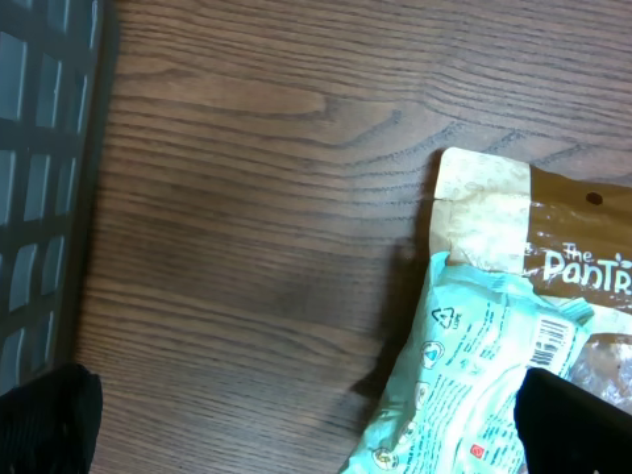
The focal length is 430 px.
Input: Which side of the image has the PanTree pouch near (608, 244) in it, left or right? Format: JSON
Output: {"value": "right"}
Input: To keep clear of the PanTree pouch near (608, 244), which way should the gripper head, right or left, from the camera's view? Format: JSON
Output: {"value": "left"}
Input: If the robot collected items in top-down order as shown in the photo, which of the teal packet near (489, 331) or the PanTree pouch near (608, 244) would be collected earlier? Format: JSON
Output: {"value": "the PanTree pouch"}
